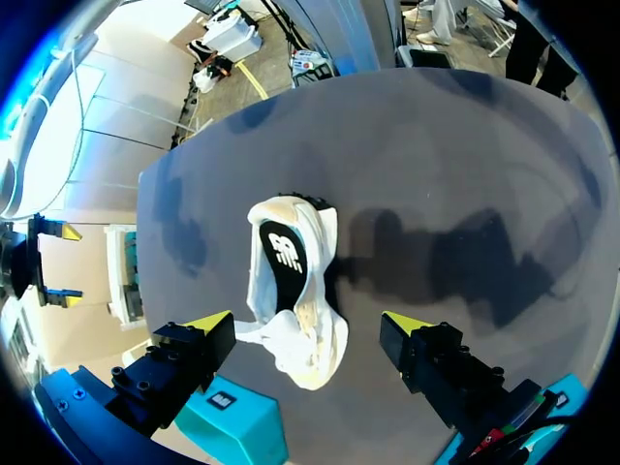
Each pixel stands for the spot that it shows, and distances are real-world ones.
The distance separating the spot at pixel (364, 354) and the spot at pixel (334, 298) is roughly 10.4 centimeters.
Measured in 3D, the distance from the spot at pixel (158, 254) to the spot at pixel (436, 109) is 77.1 centimeters.
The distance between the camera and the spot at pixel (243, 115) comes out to 37.5 centimeters.
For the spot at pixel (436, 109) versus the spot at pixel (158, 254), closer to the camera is the spot at pixel (436, 109).
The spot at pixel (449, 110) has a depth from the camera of 21.8 centimeters.
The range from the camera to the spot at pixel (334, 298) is 29.5 centimeters.
